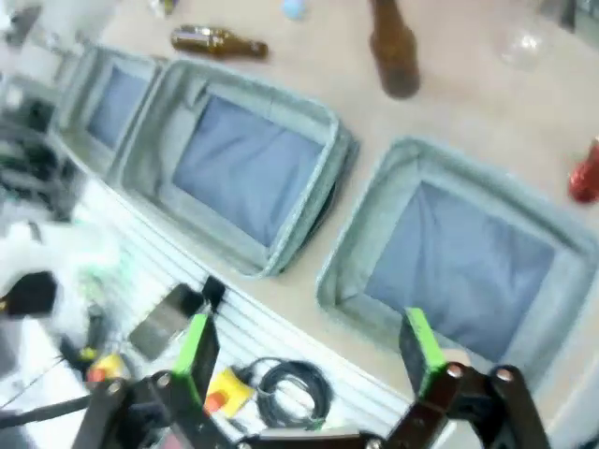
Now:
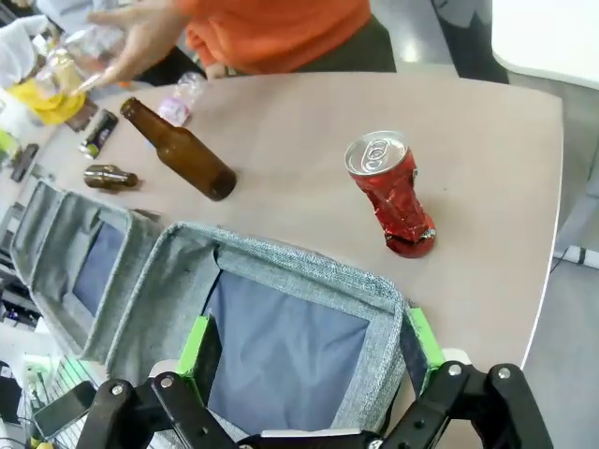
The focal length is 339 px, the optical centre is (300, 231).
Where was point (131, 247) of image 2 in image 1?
[331, 148]
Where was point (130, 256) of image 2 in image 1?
[328, 159]
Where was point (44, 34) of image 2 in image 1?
out of view
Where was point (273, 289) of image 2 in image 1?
[481, 211]
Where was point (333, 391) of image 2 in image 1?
[523, 305]
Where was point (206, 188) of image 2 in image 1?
[400, 88]
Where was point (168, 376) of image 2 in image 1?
on the gripper
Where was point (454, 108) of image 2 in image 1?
out of view
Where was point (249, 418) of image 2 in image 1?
[448, 327]
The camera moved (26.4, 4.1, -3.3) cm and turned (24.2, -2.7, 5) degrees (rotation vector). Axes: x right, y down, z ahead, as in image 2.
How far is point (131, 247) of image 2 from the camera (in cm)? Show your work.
Same point in image 1: (331, 148)
Lens distortion: too large to triangulate
Depth by eye ≈ 39.5 cm
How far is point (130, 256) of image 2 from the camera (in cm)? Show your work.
Same point in image 1: (328, 159)
Lens distortion: too large to triangulate
Depth by eye ≈ 39.5 cm
